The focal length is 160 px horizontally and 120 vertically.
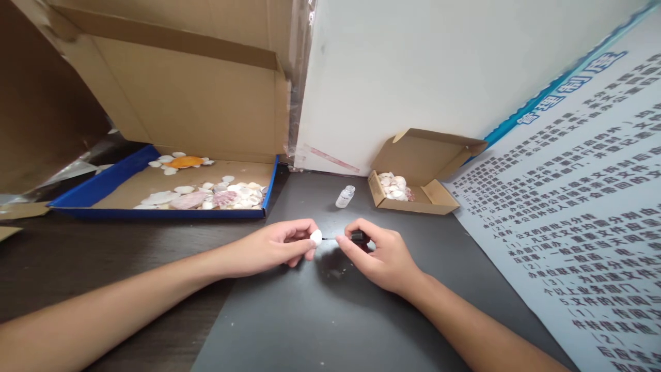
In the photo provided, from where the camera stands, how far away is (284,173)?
398mm

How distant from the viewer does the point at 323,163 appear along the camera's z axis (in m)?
0.399

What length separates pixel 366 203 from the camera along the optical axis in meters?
0.357

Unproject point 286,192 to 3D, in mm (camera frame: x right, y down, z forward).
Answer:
(-82, 24, 339)

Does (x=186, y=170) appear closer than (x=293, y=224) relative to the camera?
No

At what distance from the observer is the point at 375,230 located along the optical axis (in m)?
0.195

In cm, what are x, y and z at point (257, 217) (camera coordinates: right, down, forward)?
(-11.7, 7.5, 27.8)

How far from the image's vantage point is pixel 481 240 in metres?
0.319

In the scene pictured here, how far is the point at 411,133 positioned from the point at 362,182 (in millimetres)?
181

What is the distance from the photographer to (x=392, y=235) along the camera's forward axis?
0.193m

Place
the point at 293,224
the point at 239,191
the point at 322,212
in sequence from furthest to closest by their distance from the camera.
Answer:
1. the point at 322,212
2. the point at 239,191
3. the point at 293,224

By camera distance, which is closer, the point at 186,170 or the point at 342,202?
the point at 342,202

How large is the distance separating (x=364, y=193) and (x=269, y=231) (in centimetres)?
25.9

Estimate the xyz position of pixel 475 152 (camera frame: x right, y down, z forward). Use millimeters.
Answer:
(309, -87, 335)

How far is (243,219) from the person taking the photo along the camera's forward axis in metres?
0.276

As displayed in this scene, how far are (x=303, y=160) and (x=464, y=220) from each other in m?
0.399

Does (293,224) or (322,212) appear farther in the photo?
(322,212)

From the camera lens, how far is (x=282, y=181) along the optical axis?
0.367 metres

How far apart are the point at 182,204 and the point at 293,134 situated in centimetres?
24.8

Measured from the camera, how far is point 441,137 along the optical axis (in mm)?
308

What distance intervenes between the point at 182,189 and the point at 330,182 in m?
0.291

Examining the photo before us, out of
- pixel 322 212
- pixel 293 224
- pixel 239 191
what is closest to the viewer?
pixel 293 224

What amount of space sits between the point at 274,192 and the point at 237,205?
3.46 inches
